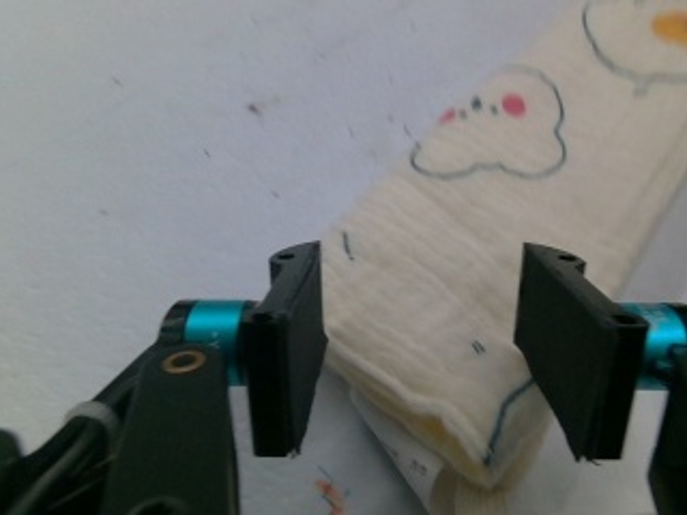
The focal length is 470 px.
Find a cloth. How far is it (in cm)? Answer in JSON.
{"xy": [550, 164], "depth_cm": 15.9}
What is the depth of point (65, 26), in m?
0.20
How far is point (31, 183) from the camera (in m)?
0.15
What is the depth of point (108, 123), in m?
0.17
